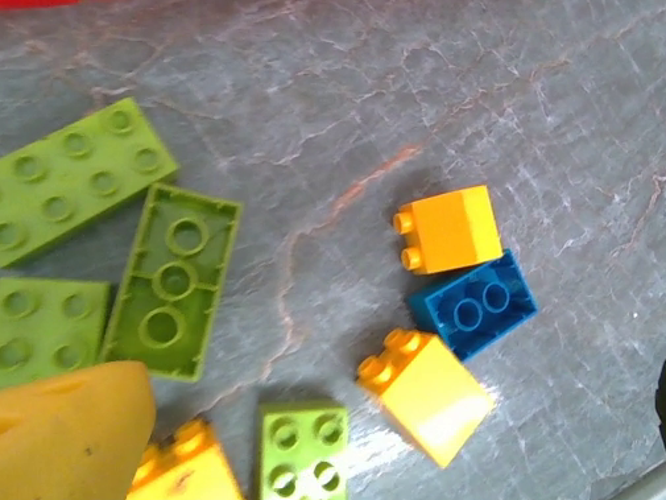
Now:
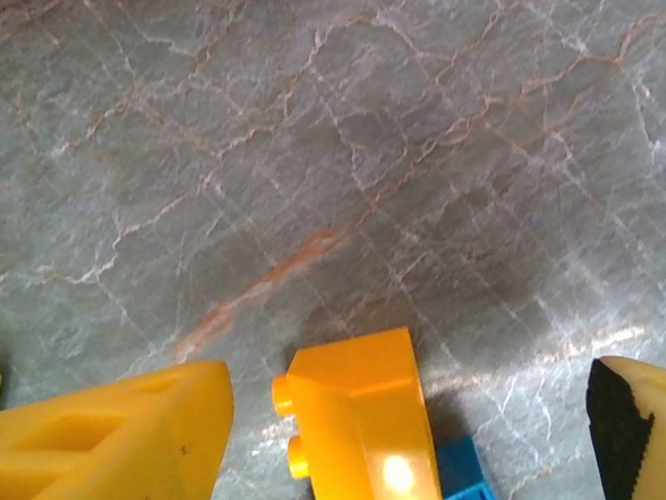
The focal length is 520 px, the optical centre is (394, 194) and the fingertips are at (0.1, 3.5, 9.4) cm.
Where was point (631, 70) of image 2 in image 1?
[535, 84]
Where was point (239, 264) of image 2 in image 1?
[367, 159]
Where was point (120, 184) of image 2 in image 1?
[305, 111]
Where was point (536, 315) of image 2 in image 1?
[508, 195]
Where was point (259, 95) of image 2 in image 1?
[378, 74]
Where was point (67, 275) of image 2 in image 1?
[272, 159]
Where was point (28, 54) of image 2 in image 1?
[259, 38]
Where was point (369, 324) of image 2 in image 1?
[433, 194]
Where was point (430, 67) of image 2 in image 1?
[455, 72]
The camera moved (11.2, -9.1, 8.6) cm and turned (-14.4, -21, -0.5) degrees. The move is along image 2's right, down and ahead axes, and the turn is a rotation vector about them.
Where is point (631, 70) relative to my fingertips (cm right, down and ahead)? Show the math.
Same point in image 1: (535, 84)
Lens distortion: small
Without the rotation = (535, 84) rotated by (14.4, 21, 0.5) degrees = (808, -103)
Disparity in x = 808 - 631 = 177 px
Pixels from centre = 808 - 394 = 414 px
Depth = (focal length * move right - pixels from centre * move ahead) / disparity = (520 * 11.2 - 414 * 8.6) / 177 = (5824 - 3560.4) / 177 = 2263.6 / 177 = 12.8 cm
Right of the camera = (x - centre x) * depth / focal length = (631 - 394) * 12.8 / 520 = 5.8 cm
Down from the camera = (y - centre y) * depth / focal length = (70 - 194) * 12.8 / 520 = -3.1 cm
Offset = (right, down, depth) - fingertips = (5.8, -3.1, 12.8) - (0.1, 3.5, 9.4) = (5.7, -6.6, 3.4) cm
Would the fingertips close on that exact spot? no
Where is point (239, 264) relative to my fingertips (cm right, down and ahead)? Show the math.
Same point in image 1: (367, 159)
Lens distortion: small
Without the rotation = (367, 159) rotated by (14.4, 21, 0.5) degrees = (569, 16)
Disparity in x = 569 - 239 = 330 px
Pixels from centre = 569 - 394 = 175 px
Depth = (focal length * move right - pixels from centre * move ahead) / disparity = (520 * 11.2 - 175 * 8.6) / 330 = (5824 - 1505) / 330 = 4319 / 330 = 13.1 cm
Right of the camera = (x - centre x) * depth / focal length = (239 - 394) * 13.1 / 520 = -3.9 cm
Down from the camera = (y - centre y) * depth / focal length = (264 - 194) * 13.1 / 520 = 1.8 cm
Offset = (right, down, depth) - fingertips = (-3.9, 1.8, 13.1) - (0.1, 3.5, 9.4) = (-4.0, -1.7, 3.7) cm
Would the fingertips close on that exact spot? no
